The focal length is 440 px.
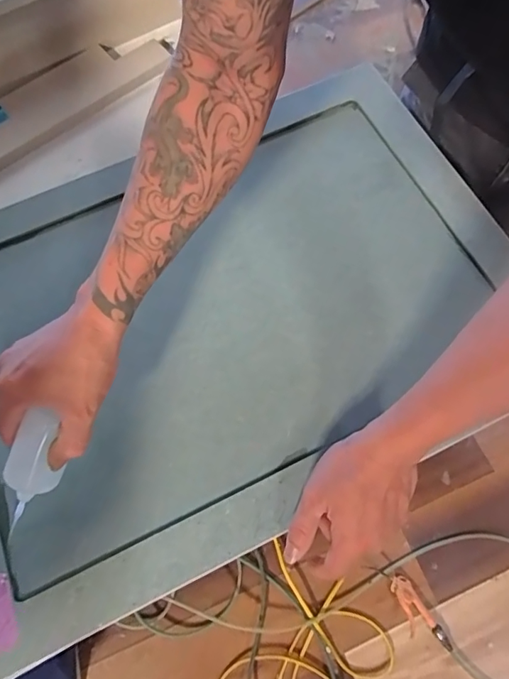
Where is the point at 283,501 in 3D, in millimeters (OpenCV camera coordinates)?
(28, 151, 432)

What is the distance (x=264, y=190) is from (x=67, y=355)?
30.4 centimetres

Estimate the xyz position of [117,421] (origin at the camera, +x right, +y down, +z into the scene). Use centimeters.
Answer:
(-14.0, 8.2, 46.2)

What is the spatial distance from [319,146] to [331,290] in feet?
0.667

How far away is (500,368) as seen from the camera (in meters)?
0.296

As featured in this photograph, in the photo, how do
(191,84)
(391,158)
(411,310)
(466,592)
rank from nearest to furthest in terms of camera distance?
(191,84)
(411,310)
(391,158)
(466,592)

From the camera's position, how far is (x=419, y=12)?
165.6cm

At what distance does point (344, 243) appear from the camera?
1.680 feet

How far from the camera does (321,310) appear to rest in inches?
19.17

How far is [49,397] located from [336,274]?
31.9 centimetres

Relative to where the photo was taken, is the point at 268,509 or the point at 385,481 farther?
the point at 268,509

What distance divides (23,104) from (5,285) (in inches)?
12.45

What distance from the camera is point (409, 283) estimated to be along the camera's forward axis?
494 millimetres

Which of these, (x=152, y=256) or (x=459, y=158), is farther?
(x=459, y=158)

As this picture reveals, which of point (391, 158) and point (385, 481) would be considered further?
point (391, 158)

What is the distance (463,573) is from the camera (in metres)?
1.114

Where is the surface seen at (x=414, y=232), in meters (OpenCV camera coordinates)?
(0.191, -0.129, 0.515)

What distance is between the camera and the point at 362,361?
0.471m

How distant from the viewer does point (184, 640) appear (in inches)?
43.24

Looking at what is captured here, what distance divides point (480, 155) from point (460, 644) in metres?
1.084

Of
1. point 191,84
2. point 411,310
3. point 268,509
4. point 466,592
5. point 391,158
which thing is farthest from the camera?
point 466,592

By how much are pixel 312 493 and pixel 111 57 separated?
0.683 metres

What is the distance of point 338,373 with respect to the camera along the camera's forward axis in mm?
469
